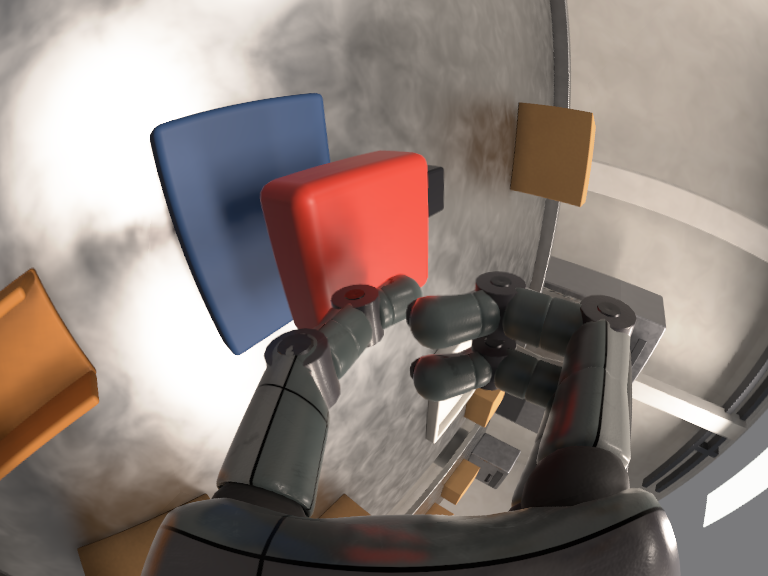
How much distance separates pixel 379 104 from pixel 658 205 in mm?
2622

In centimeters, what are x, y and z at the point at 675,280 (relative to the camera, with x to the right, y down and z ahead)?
(300.9, -7.7, 207.3)

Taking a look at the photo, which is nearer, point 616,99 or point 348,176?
point 348,176

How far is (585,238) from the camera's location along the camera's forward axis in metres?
2.672

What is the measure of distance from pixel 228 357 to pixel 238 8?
0.290 metres

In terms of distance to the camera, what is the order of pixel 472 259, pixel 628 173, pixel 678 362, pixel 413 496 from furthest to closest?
pixel 413 496 → pixel 678 362 → pixel 628 173 → pixel 472 259

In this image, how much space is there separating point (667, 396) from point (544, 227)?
9.751 feet

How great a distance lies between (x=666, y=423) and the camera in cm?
257.2

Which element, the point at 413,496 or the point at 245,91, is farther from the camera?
the point at 413,496

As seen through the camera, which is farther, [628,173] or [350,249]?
[628,173]

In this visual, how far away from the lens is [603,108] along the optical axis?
1.913m

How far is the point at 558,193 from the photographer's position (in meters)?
0.582

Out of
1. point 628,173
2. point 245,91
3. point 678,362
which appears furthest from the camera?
point 678,362

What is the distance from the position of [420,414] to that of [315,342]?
2.199 feet

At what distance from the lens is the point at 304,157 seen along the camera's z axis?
20.5cm

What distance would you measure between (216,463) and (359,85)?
1.383ft

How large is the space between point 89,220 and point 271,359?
0.171 metres

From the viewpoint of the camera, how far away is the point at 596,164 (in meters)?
1.875

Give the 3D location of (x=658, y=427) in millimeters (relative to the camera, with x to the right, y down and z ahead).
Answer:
(3912, 1988, 2684)

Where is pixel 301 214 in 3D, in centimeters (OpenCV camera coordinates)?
(-3.2, -2.8, 11.1)

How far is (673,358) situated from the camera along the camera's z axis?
7.617ft

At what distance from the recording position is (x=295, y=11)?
16.6 centimetres

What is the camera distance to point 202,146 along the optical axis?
0.475ft
